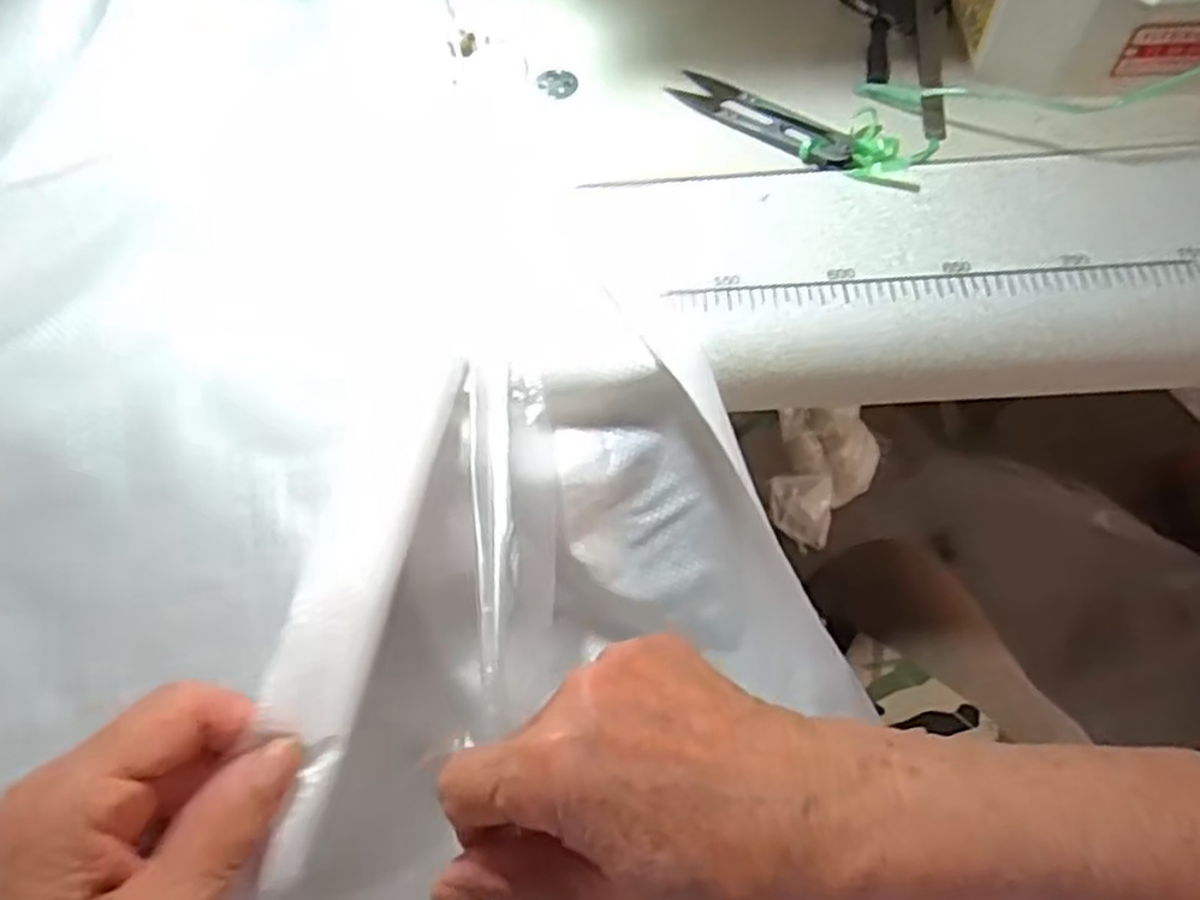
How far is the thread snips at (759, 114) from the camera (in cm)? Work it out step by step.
Edges: (667, 87), (852, 167)
Physical size ≈ 9.7 cm
Size in the image = √((852 − 667)² + (167 − 87)²) = 202 px
Focal length ≈ 850 px
Distance from the camera = focal length × physical size / size in the image = 850 × 9.7 / 202 = 40.8 cm
